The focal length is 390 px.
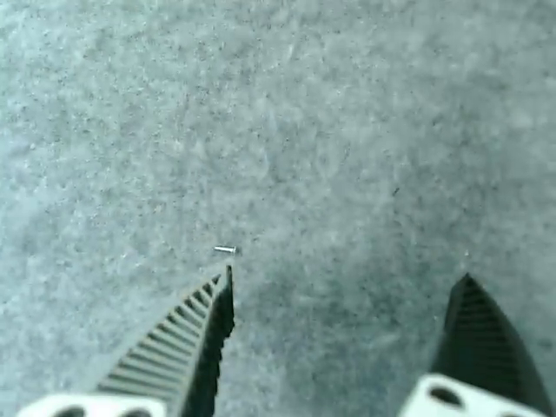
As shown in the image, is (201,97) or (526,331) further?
(201,97)

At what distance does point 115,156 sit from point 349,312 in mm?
117

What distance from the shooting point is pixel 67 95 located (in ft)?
0.598

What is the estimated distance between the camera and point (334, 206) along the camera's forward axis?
0.155 m

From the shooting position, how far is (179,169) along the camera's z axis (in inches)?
6.54

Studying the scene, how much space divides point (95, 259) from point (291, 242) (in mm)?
80

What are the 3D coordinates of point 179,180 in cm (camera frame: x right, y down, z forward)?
(-4.1, -1.2, 16.5)

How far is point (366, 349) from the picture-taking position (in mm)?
140

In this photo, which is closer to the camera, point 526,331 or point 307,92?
point 526,331

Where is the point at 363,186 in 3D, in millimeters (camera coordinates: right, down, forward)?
(35, -9, 155)

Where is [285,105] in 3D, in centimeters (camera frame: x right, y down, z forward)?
(0.4, -4.5, 16.8)

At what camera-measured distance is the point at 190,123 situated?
17.1cm

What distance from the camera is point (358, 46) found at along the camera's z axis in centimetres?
17.2

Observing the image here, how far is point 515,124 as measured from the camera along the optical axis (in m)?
0.155

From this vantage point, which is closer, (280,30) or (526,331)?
(526,331)

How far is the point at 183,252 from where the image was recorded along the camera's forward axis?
6.16 inches

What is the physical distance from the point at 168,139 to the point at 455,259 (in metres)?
0.125

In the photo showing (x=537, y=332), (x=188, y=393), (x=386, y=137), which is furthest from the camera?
(x=386, y=137)

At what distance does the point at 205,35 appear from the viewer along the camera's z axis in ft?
0.598

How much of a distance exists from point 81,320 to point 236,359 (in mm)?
64

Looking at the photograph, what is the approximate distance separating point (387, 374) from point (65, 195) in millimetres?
147

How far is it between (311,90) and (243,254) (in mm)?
75

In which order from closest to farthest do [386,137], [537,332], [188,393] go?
[188,393] → [537,332] → [386,137]
